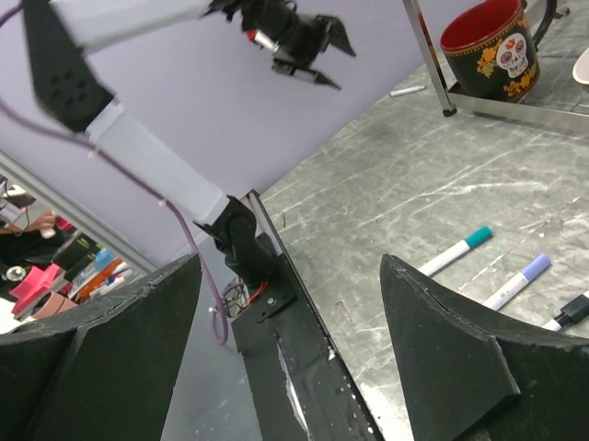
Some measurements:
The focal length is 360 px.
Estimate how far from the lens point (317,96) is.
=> 79.6 centimeters
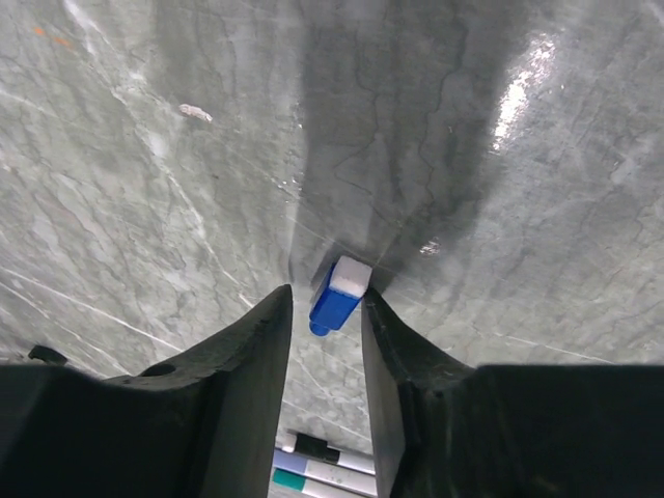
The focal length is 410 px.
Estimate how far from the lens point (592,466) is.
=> 2.9 centimeters
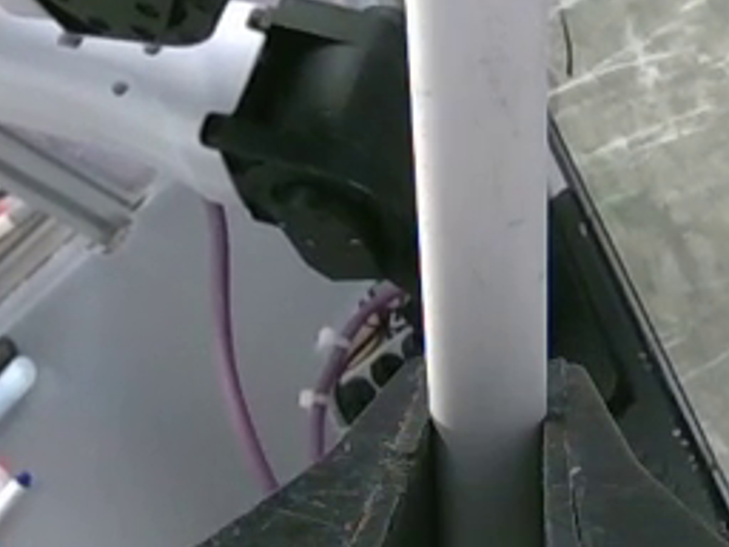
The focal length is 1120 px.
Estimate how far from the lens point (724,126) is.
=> 44.5 centimeters
